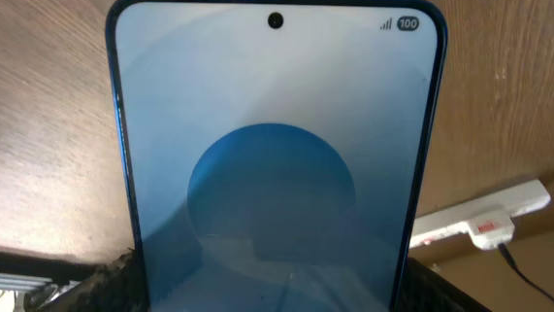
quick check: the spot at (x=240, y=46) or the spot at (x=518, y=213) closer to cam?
the spot at (x=240, y=46)
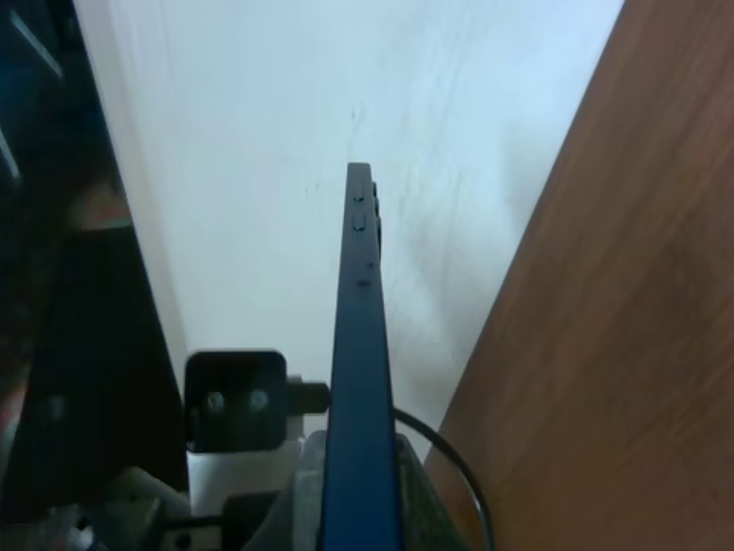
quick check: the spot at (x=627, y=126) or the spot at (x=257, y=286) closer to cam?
the spot at (x=627, y=126)
